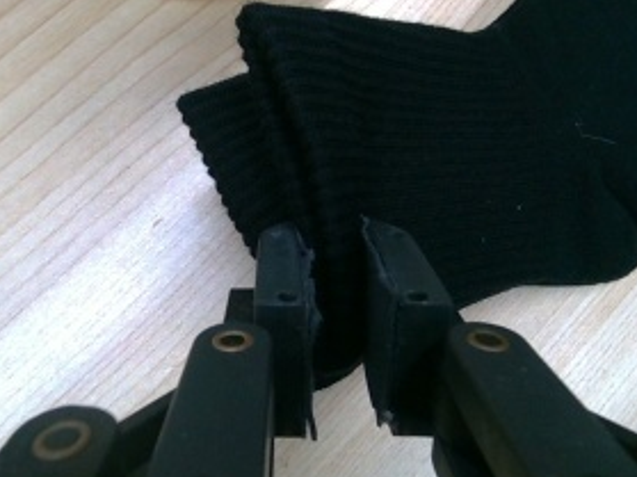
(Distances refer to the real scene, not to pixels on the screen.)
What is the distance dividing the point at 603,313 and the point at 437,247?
7.5 cm

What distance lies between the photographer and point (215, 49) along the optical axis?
0.160m

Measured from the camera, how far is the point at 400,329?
7.8cm

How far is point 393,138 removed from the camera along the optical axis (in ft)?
0.414

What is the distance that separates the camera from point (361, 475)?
149 mm

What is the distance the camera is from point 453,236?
140 mm

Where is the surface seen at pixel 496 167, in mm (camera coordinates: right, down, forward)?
(54, -22, 157)

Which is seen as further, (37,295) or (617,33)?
(617,33)

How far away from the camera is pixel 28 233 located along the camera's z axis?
0.466 feet

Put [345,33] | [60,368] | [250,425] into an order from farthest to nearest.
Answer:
[60,368]
[345,33]
[250,425]

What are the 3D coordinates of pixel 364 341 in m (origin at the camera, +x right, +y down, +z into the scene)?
(0.009, 0.020, 0.097)

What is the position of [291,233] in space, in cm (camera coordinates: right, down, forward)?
(-0.5, -0.1, 9.6)

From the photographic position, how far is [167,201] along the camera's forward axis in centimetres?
15.1

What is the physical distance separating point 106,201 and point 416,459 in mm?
123

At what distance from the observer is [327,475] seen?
0.148 meters

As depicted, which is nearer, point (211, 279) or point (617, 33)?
point (211, 279)

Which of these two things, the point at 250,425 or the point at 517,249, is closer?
the point at 250,425

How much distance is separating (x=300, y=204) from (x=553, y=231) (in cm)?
10.4

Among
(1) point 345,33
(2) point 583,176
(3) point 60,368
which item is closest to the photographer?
(1) point 345,33

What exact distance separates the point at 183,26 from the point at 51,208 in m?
0.073

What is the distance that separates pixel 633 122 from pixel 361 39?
11.8 cm

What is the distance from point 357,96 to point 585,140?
102 millimetres

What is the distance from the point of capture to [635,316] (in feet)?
0.567
